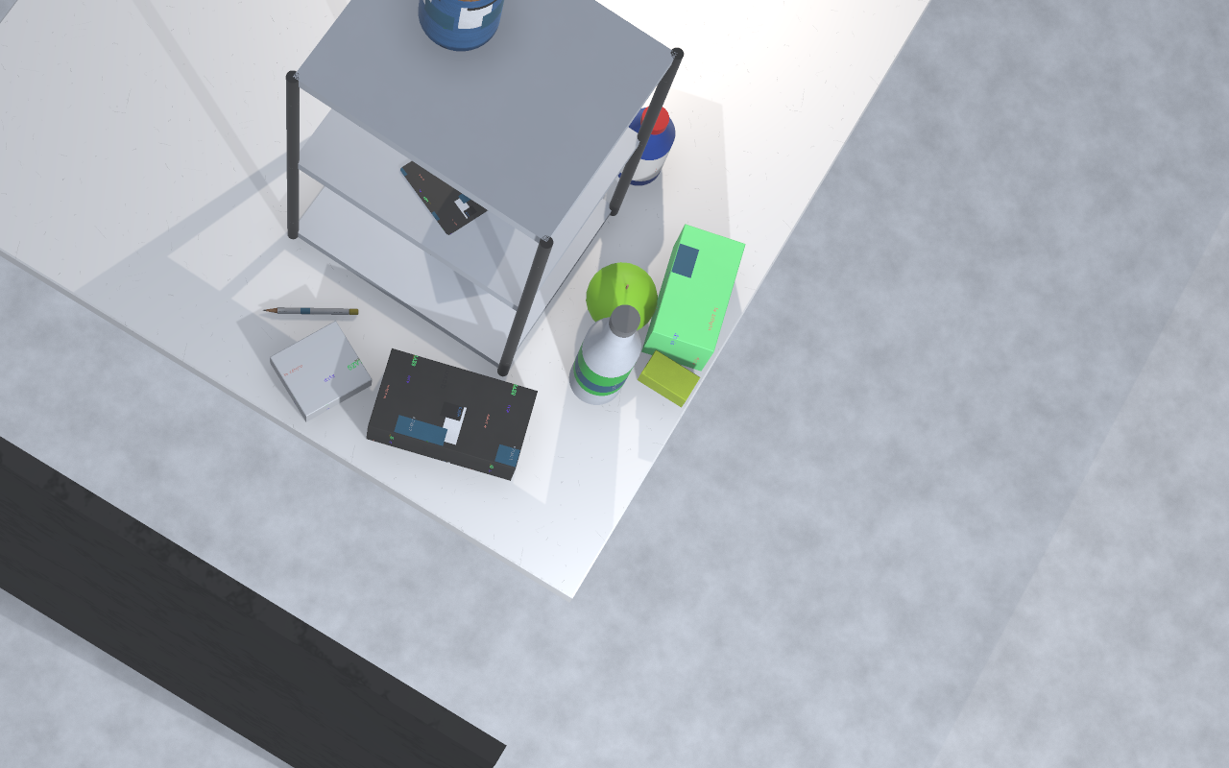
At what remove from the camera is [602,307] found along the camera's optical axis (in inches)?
94.74

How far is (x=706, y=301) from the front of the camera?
7.883ft

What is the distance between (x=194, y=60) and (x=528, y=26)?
22.46 inches

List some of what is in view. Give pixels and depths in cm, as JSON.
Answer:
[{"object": "bottle", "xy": [607, 356], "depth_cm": 228.7}]

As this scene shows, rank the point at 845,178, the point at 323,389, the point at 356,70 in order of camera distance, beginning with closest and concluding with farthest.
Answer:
1. the point at 356,70
2. the point at 323,389
3. the point at 845,178

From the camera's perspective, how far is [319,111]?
2484 mm

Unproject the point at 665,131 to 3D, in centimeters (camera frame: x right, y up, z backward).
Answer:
(5.6, 27.6, -241.0)

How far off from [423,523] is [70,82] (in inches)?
37.04

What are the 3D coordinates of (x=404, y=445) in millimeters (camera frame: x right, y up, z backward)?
(-226, -67, -2377)

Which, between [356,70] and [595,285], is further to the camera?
[595,285]

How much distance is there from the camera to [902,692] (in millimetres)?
3184

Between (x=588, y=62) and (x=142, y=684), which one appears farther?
(x=142, y=684)

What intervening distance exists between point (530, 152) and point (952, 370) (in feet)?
4.699

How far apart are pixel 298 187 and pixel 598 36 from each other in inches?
15.79

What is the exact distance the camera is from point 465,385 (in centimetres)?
236.4

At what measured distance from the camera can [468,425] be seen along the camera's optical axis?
235.2 centimetres

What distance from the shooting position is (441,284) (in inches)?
95.86

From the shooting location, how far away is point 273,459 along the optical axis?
314.5 centimetres
